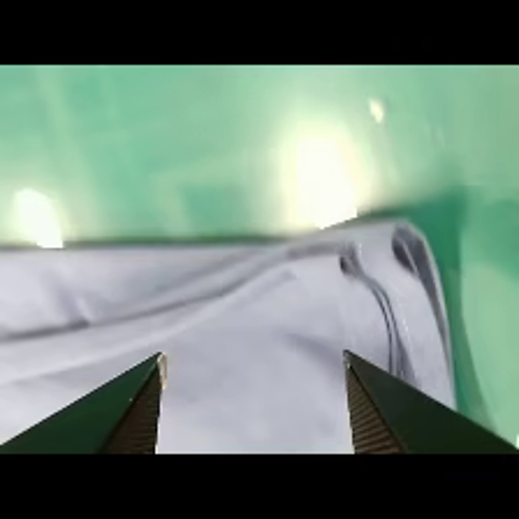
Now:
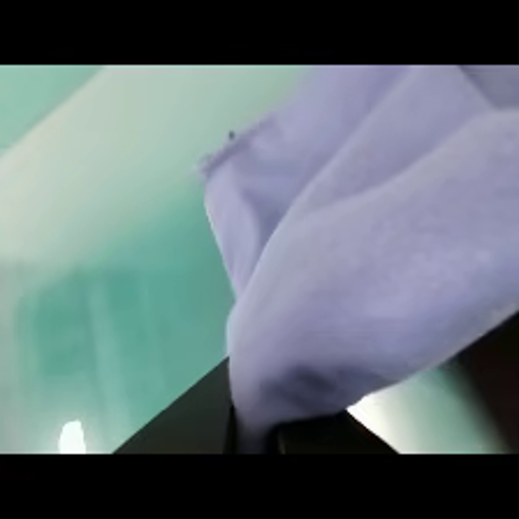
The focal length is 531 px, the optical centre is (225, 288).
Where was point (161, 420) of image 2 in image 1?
on the gripper
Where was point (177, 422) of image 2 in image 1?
on the gripper
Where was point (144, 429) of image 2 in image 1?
on the gripper
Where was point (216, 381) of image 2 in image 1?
on the gripper
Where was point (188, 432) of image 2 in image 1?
on the gripper
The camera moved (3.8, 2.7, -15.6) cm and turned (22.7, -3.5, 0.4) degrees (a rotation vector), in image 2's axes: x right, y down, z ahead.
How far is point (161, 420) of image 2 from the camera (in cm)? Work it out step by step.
In image 1: it moves with the camera, so can't triangulate
Depth ≈ 11.8 cm
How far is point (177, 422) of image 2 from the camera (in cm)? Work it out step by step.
In image 1: it moves with the camera, so can't triangulate
Depth ≈ 11.6 cm
